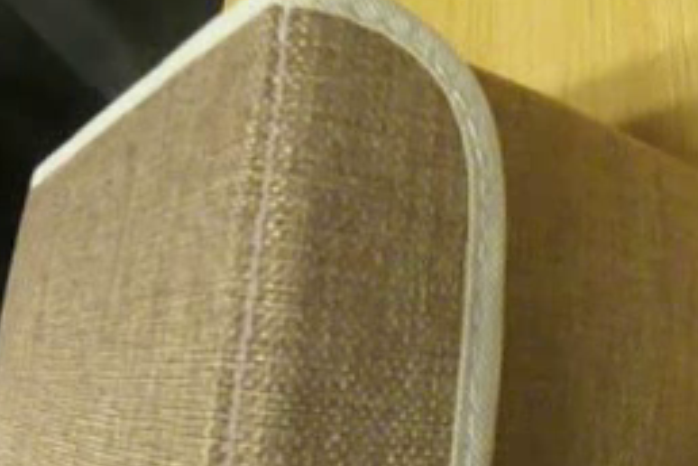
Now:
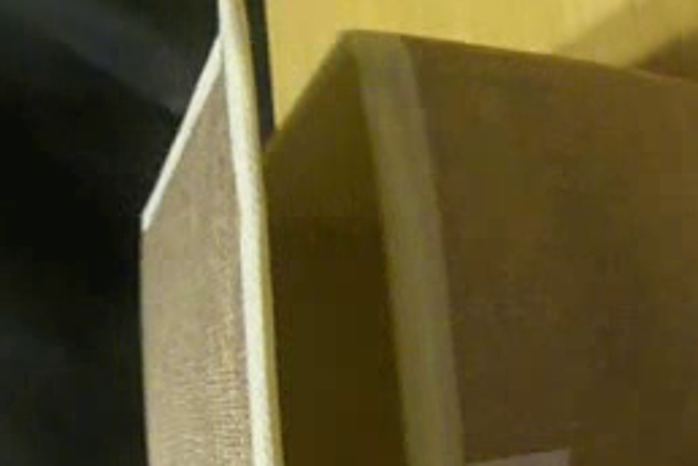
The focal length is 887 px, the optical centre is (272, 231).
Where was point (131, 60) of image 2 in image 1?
[85, 51]
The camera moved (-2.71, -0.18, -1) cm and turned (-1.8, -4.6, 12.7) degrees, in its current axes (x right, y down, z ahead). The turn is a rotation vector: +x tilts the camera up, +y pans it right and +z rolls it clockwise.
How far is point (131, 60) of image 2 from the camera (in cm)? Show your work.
Same point in image 1: (85, 51)
Lens distortion: too large to triangulate
Estimated depth ≈ 100.9 cm
